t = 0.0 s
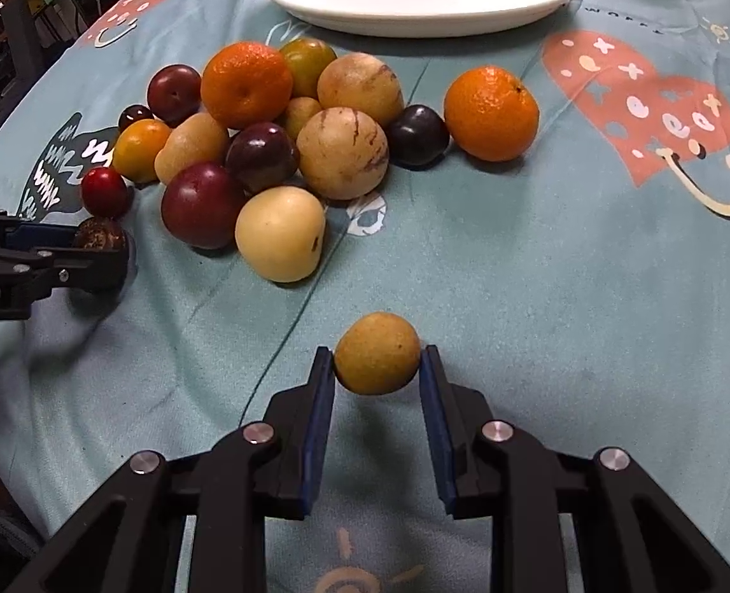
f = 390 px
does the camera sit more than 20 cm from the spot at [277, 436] no
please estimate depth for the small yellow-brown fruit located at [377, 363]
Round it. Its depth is about 11 cm.
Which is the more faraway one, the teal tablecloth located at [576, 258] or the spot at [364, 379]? I think the teal tablecloth located at [576, 258].
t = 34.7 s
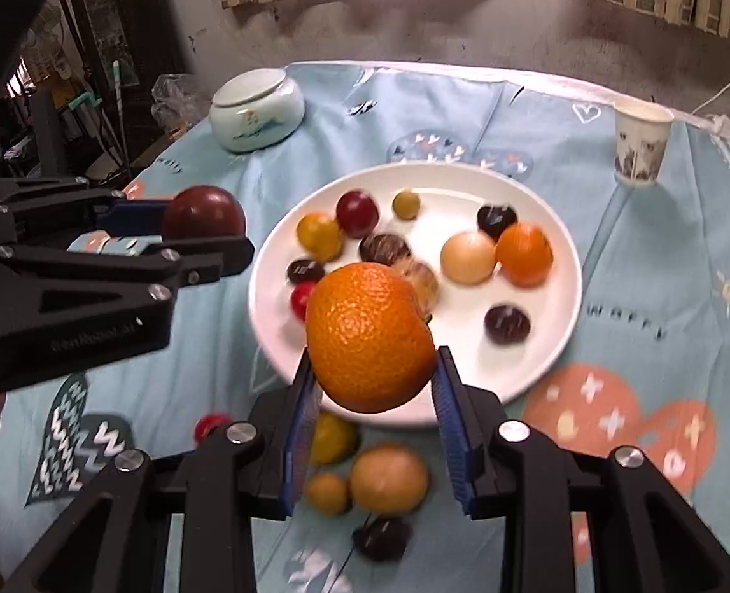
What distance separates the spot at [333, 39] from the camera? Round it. Approximately 105 cm.
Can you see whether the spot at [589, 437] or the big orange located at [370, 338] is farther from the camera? I think the spot at [589, 437].
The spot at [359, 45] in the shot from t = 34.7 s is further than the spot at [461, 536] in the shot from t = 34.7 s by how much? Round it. 84 cm behind.
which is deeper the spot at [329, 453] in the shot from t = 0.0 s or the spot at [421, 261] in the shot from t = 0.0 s Farther: the spot at [421, 261] in the shot from t = 0.0 s
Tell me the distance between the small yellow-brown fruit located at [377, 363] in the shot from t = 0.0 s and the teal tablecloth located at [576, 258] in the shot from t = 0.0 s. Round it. About 10 cm.
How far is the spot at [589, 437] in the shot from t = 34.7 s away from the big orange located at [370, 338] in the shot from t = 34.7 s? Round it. Roughly 20 cm in a straight line.
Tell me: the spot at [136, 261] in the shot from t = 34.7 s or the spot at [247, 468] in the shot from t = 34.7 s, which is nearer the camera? The spot at [247, 468] in the shot from t = 34.7 s is closer to the camera.
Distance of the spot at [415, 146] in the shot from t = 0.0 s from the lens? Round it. I'd estimate 17 cm.
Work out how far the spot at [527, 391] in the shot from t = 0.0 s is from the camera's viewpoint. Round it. Roughly 14 cm from the viewpoint.
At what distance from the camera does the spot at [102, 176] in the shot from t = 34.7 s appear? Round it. Estimated at 182 cm.
